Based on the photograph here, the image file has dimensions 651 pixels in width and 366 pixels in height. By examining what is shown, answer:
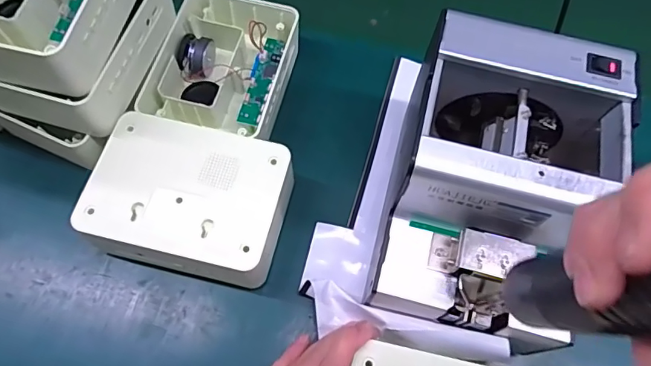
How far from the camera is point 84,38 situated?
0.32 m

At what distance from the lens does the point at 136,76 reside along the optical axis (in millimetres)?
383

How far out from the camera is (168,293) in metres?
0.38

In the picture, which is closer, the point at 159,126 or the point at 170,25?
the point at 159,126

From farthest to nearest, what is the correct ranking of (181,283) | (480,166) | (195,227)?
(181,283), (195,227), (480,166)

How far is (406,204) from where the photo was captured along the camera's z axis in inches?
12.44

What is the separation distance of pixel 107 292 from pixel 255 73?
0.716 ft

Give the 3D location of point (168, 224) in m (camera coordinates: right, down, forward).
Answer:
(-0.111, 0.029, 0.340)

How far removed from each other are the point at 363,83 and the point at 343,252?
170mm

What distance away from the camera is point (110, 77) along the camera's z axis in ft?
1.15

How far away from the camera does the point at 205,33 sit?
1.464ft

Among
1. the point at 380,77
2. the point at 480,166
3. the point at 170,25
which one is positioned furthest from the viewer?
the point at 380,77

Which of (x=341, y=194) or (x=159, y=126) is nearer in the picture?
(x=159, y=126)

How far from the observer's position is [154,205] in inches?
13.64

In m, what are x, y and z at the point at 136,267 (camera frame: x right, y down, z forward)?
(-0.150, 0.067, 0.383)

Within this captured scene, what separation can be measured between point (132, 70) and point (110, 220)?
0.392 ft

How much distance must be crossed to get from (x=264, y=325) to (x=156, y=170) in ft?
0.47

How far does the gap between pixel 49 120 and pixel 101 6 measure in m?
0.10

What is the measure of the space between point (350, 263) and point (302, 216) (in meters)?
0.06

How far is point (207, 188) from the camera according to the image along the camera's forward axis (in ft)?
1.16

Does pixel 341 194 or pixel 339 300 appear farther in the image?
pixel 341 194

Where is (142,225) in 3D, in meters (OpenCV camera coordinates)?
(-0.129, 0.030, 0.340)

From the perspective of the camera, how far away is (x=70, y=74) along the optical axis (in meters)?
0.32
